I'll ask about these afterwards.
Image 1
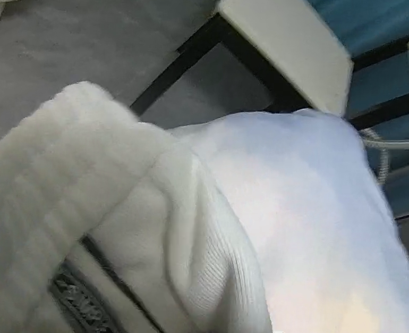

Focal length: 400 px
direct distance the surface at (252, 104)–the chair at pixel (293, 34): 51.6 cm.
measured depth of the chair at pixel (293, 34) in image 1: 95.7 cm.
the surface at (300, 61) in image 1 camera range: 91.5 cm.
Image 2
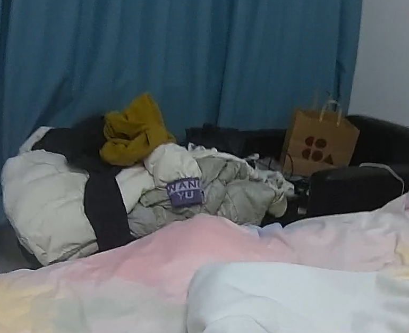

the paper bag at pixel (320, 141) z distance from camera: 165.9 cm.
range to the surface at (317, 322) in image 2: 46.9 cm.
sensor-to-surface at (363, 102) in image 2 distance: 188.2 cm.
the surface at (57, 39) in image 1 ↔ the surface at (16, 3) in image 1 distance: 19.5 cm.
